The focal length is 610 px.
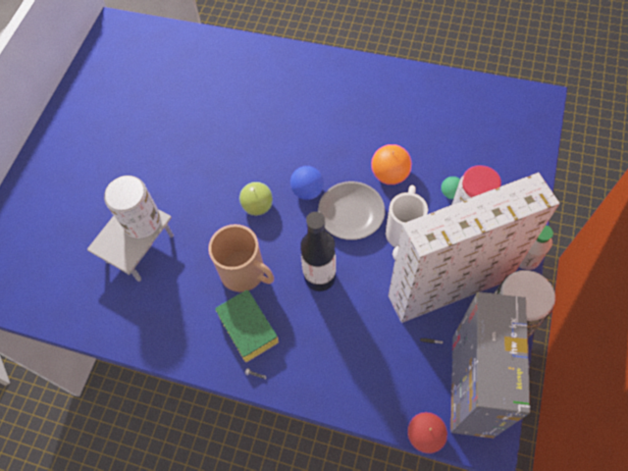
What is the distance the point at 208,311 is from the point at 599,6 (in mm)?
2174

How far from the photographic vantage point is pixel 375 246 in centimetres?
119.4

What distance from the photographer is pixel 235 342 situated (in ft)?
3.55

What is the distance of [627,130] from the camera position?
223.0 cm

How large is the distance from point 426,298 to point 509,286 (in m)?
0.14

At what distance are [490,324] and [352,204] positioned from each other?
0.43 m

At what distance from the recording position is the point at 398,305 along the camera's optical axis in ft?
3.60

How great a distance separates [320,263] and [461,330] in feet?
0.84

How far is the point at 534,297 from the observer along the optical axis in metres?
0.98

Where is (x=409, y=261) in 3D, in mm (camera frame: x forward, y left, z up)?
(926, -143, -39)

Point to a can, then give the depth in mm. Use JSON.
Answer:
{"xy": [132, 206], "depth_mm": 1050}

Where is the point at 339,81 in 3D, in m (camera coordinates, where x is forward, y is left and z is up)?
(1.380, -0.056, 0.344)

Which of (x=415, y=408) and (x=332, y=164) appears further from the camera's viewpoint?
(x=332, y=164)

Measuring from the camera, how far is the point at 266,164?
1289mm

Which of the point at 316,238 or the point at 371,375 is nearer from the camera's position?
the point at 316,238

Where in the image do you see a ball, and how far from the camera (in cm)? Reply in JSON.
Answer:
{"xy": [306, 183], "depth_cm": 119.2}

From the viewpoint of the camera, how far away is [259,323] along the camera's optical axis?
1.10 m

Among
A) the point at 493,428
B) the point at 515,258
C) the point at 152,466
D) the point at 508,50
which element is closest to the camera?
the point at 493,428

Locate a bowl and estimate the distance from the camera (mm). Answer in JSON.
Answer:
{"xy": [351, 210], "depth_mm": 1227}

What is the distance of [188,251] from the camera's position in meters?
1.20
